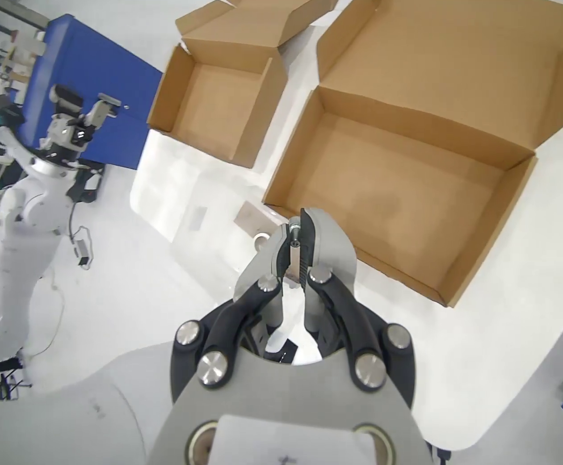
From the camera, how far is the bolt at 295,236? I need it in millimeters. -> From where the picture was taken, the bolt at 295,236 is about 127 millimeters away.
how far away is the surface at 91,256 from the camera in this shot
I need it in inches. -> The z-distance from the camera to the surface at 91,256 is 86.0 inches.
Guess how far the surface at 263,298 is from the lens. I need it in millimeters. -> The distance from the camera to the surface at 263,298 is 84 millimeters.
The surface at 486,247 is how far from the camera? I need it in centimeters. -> The surface at 486,247 sits 23.7 centimeters from the camera.
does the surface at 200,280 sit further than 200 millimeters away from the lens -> Yes
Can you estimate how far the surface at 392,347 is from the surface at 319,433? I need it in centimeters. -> From the surface at 319,433 to the surface at 392,347 it is 3.4 centimeters.
